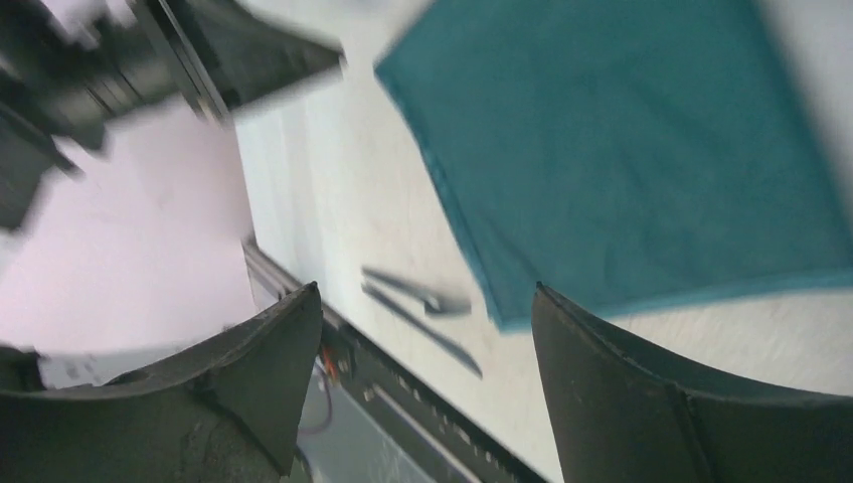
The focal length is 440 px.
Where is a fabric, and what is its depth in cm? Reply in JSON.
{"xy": [626, 163], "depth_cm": 24.3}
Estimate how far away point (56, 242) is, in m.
0.675
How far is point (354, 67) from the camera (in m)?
0.416
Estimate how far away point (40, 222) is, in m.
0.653
